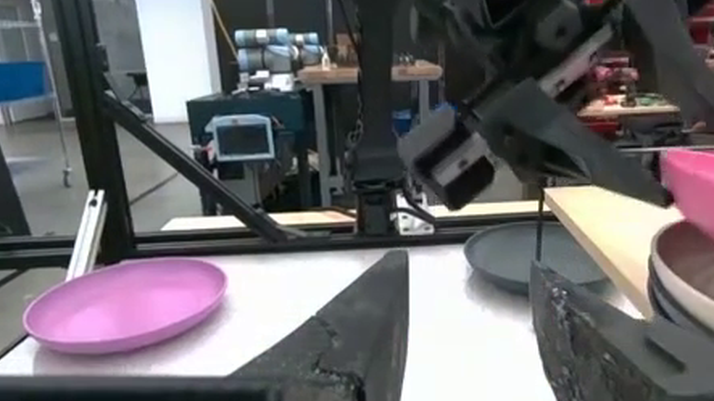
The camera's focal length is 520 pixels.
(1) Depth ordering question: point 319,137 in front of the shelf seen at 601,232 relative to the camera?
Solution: No
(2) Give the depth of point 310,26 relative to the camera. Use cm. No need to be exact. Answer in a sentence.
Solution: In camera coordinates, point 310,26 has a depth of 453 cm.
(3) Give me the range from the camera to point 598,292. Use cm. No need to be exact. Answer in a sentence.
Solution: The estimated depth of point 598,292 from the camera is 54 cm.
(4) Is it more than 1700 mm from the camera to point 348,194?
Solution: No
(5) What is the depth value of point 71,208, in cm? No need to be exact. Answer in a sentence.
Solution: The depth of point 71,208 is 345 cm.
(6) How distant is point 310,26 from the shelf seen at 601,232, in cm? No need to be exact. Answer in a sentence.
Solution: The segment joining the shelf seen at 601,232 and point 310,26 has a length of 449 cm.
